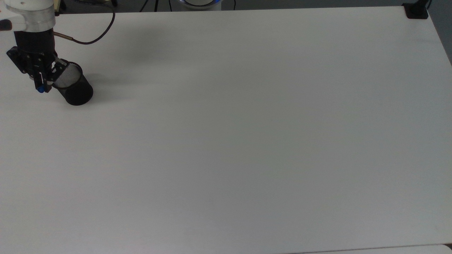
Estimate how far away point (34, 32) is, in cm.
65.1
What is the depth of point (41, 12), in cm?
61.6
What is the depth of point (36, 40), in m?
0.65
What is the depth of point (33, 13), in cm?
60.7
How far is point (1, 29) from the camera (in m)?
0.60
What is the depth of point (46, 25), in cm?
64.1
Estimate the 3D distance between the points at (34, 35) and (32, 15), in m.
0.05
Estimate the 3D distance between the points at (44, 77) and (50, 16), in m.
0.16
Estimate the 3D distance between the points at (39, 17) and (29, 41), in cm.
6.2
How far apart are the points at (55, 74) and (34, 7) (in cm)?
17.2
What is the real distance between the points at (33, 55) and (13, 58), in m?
0.05
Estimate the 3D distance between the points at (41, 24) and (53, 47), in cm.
7.5
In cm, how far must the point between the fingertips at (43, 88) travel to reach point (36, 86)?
1.7
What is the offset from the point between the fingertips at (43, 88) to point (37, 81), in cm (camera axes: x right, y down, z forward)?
-0.2, -1.4, -2.1
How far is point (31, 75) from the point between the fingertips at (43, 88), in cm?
4.8
